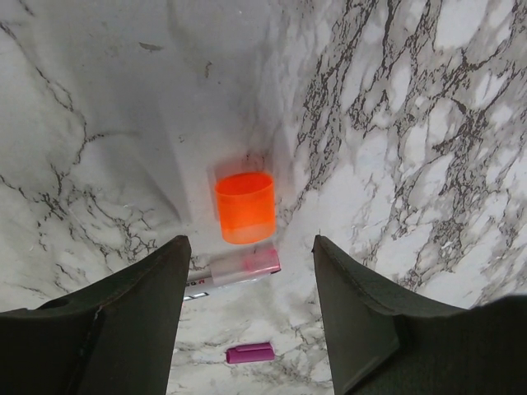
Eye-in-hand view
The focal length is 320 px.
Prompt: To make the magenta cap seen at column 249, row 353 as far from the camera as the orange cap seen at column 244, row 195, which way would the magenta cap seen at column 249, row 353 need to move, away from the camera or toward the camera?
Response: toward the camera

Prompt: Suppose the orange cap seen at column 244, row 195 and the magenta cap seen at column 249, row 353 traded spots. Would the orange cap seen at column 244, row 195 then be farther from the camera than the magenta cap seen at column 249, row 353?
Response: yes

